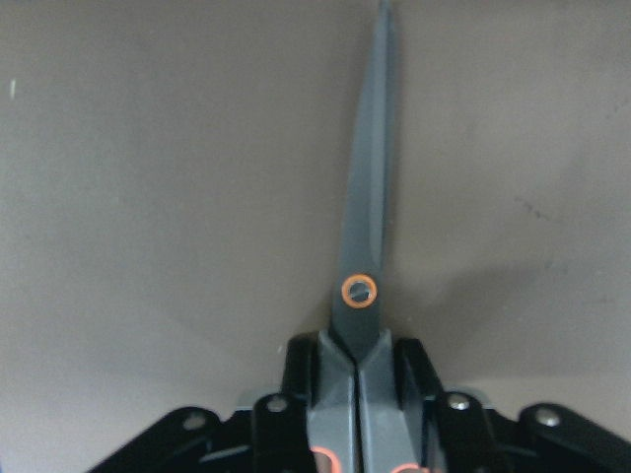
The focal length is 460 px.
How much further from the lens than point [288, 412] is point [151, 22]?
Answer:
2.3cm
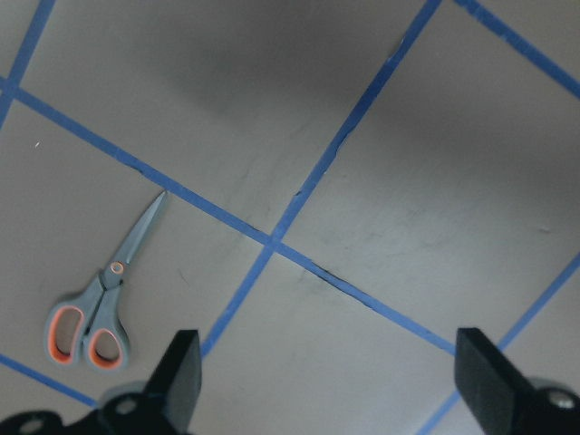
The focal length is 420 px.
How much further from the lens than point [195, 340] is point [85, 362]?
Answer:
25.9cm
